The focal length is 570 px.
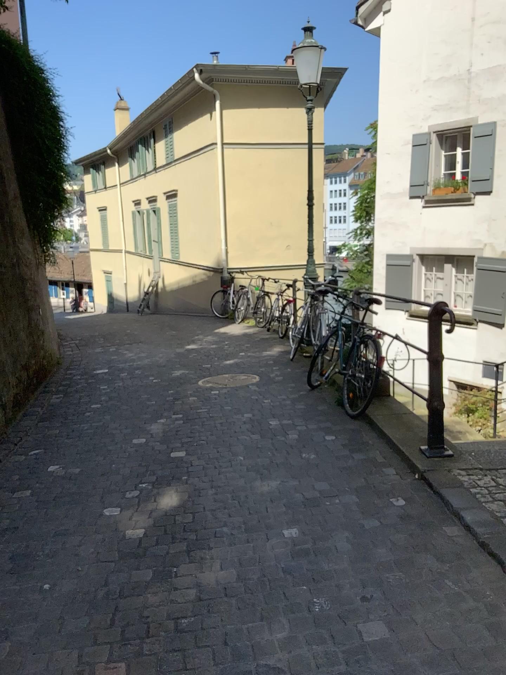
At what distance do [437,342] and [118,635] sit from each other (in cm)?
232

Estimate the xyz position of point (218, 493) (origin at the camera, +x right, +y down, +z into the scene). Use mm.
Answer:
(-206, 921, 3320)

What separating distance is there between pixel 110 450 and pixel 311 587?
2279 mm

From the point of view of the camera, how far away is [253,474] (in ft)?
11.7

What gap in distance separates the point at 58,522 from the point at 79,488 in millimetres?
449

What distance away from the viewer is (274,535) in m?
2.79

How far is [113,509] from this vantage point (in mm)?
3203

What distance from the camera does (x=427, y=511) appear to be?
2.89 meters

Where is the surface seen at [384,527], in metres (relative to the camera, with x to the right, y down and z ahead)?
(0.64, 0.94, 2.77)

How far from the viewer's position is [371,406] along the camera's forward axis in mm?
4797

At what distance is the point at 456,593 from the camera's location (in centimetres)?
222

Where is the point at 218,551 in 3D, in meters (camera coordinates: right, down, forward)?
(-0.17, 1.02, 2.68)

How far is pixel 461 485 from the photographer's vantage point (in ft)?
10.2

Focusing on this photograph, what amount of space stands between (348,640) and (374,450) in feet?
6.32

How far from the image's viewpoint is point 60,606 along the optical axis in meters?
2.33

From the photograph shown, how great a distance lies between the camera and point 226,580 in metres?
2.43
